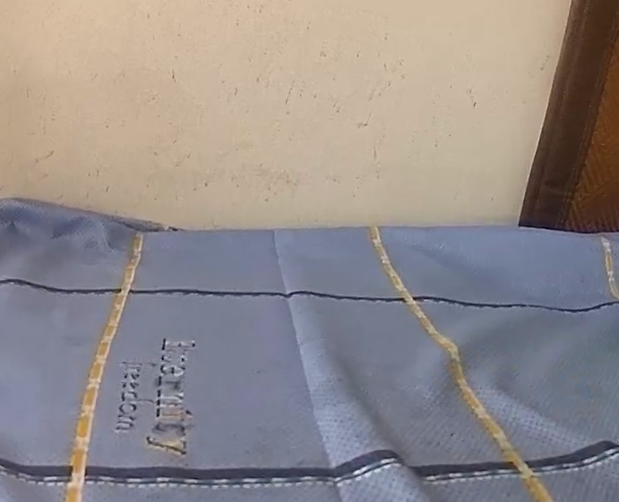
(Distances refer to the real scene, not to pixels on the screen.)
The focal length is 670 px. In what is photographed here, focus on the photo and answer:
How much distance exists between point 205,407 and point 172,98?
0.791 feet

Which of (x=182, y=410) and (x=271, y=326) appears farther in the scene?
(x=271, y=326)

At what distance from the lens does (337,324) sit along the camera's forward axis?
1.053ft

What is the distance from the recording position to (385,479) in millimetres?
198

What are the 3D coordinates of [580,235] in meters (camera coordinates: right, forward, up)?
(0.183, 0.432, 0.016)

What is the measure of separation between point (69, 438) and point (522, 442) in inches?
6.45

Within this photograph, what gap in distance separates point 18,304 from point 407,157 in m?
0.266

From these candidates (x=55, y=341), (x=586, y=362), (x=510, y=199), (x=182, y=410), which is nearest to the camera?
(x=182, y=410)

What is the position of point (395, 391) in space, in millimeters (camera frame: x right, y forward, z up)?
(34, 259, -56)

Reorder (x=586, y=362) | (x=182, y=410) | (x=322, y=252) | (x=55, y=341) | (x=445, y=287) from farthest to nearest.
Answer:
(x=322, y=252) → (x=445, y=287) → (x=586, y=362) → (x=55, y=341) → (x=182, y=410)

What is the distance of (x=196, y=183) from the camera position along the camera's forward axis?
0.440 meters

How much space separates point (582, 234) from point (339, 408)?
271 millimetres

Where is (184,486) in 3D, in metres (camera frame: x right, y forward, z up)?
(-0.040, 0.194, -0.070)

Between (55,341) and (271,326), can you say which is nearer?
(55,341)

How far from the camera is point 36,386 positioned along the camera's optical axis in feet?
0.796

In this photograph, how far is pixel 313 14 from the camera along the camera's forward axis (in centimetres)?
40.9

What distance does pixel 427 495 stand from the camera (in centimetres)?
19.2

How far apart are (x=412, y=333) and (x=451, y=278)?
0.092 m

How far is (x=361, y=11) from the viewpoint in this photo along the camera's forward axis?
412 mm

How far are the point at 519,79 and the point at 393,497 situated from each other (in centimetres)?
33.8

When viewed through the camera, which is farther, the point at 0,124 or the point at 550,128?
the point at 550,128

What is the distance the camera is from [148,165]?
430mm

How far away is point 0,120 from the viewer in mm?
401
